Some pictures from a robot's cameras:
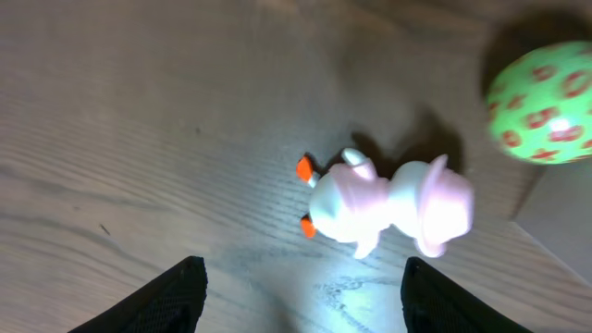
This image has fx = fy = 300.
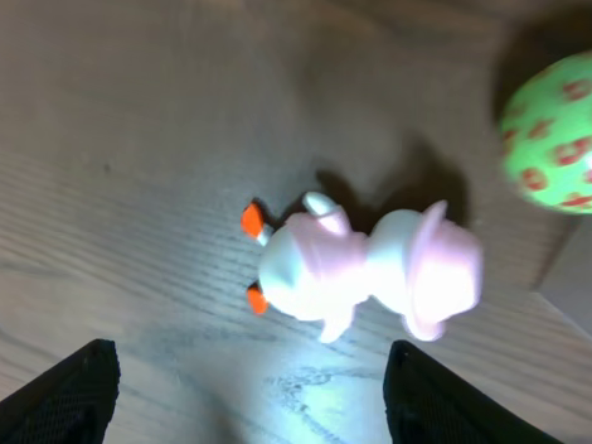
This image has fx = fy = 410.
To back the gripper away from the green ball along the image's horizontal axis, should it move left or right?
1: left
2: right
1

